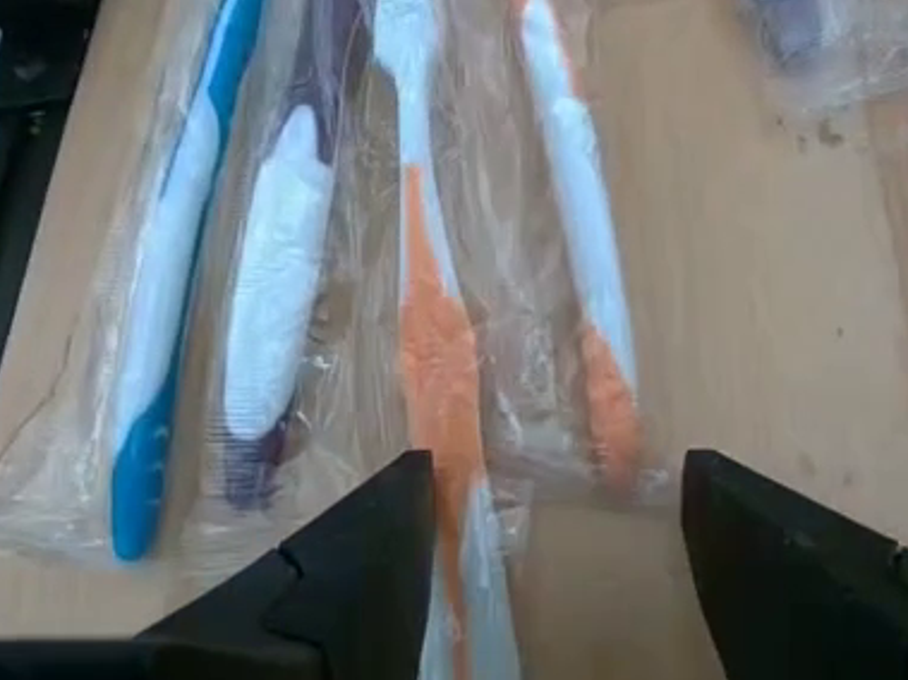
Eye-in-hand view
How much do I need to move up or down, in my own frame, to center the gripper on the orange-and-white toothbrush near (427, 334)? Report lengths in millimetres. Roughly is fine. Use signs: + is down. -13
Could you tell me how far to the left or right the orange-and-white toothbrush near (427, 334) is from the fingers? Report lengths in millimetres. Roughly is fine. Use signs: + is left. 19
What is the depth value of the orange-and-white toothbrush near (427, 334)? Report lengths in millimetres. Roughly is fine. 126
